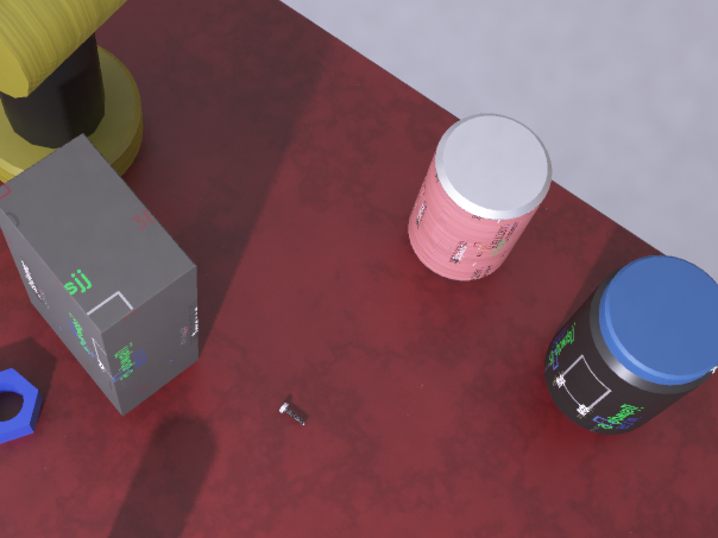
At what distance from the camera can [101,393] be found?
0.73 metres

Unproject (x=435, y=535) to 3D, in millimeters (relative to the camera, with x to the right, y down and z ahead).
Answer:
(49, 169, 722)

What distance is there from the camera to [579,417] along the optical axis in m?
0.74

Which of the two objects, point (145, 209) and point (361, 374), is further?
point (361, 374)

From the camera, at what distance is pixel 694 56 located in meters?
1.88

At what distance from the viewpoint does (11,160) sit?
0.74 meters

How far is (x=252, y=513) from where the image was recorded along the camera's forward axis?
71.2cm

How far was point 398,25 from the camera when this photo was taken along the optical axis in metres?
1.83

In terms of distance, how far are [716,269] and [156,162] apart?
1168 mm

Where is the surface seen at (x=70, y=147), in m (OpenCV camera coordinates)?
(-0.155, -0.065, 0.610)

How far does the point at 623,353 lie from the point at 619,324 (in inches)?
0.66

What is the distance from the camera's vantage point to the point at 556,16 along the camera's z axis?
187.9 cm

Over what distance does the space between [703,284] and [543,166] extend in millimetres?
119

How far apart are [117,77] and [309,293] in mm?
199

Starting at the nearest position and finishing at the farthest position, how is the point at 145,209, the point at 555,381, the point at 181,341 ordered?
the point at 145,209 → the point at 181,341 → the point at 555,381

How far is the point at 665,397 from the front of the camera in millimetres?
672

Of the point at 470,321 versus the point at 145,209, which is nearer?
the point at 145,209
